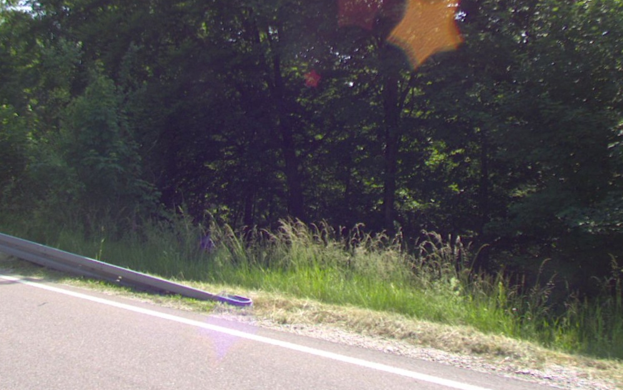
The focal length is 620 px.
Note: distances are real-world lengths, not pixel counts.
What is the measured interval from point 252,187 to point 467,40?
11.3 meters

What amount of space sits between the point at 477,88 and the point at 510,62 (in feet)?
7.20

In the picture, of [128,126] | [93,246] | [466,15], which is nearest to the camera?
[93,246]

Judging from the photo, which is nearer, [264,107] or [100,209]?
[100,209]

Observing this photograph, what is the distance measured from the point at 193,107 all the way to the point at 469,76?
8101 millimetres

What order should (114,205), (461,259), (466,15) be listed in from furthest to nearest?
(461,259)
(466,15)
(114,205)

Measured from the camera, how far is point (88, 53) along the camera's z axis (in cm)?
3128

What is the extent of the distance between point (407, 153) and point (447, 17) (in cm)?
433

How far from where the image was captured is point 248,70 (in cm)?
1888

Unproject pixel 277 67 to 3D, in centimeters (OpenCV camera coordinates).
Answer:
(-137, -485, 2404)

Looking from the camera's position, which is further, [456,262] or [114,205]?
[456,262]

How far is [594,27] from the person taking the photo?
43.3 feet

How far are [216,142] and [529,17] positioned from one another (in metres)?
13.3

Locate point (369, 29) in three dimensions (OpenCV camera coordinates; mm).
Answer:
(1497, -4200, 16240)

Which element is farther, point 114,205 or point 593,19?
point 114,205

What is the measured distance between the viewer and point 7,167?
17482mm

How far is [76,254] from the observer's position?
38.1ft

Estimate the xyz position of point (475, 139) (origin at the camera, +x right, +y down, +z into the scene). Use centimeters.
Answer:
(405, -137, 1591)

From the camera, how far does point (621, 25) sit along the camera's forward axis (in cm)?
1393

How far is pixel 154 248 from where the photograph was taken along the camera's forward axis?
12413mm

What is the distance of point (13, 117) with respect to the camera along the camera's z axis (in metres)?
18.3

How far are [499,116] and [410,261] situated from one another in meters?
4.70

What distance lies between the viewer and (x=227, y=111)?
63.7 feet
